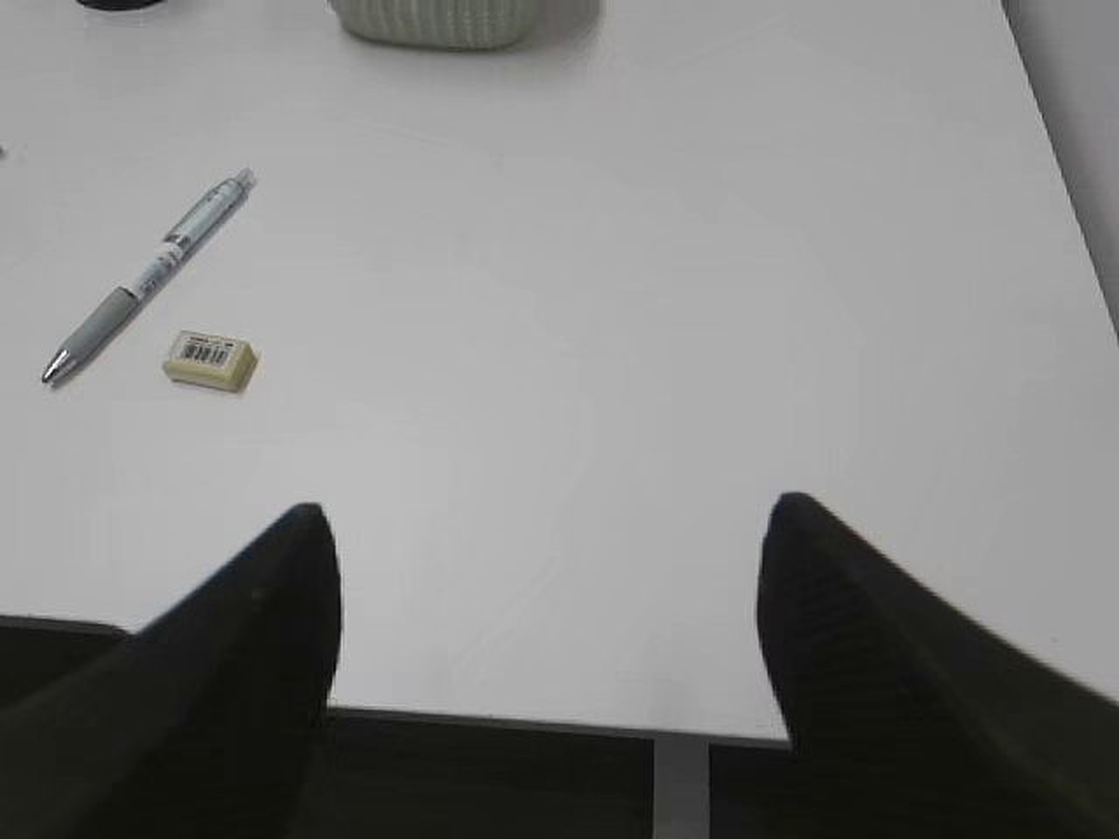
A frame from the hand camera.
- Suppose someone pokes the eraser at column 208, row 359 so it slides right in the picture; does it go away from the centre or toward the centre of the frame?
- Toward the centre.
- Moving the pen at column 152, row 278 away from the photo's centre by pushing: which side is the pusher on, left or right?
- Right.
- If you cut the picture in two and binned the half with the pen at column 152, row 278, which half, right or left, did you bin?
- Left.
